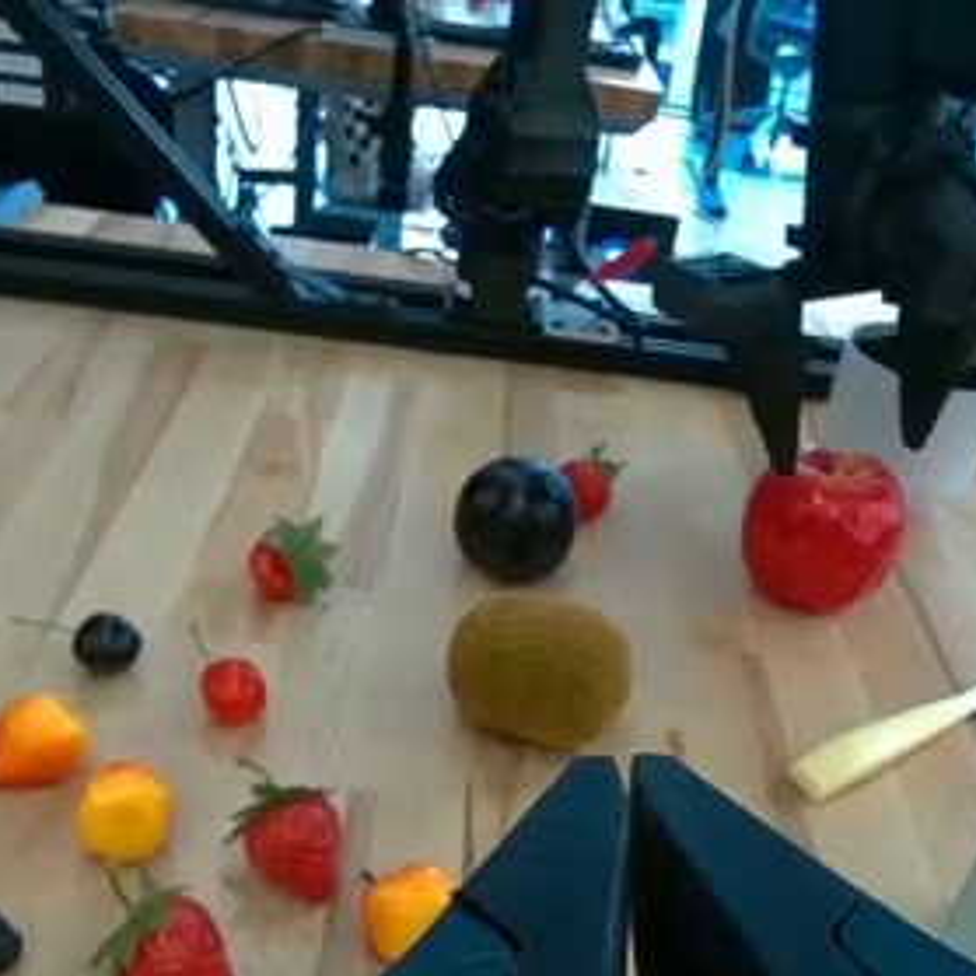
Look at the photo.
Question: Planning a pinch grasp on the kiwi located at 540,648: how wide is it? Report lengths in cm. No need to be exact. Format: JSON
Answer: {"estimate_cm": 7}

